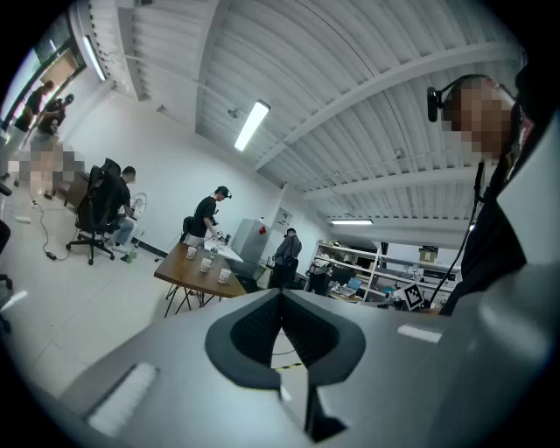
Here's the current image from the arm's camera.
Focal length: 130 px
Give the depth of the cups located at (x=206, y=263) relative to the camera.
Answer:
About 88 cm.
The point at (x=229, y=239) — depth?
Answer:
About 283 cm.
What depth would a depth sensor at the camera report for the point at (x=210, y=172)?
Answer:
About 259 cm.
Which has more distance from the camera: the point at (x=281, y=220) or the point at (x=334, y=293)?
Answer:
The point at (x=281, y=220).
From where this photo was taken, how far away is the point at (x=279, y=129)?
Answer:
About 195 cm.
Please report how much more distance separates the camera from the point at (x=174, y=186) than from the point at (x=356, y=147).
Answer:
About 53 cm.
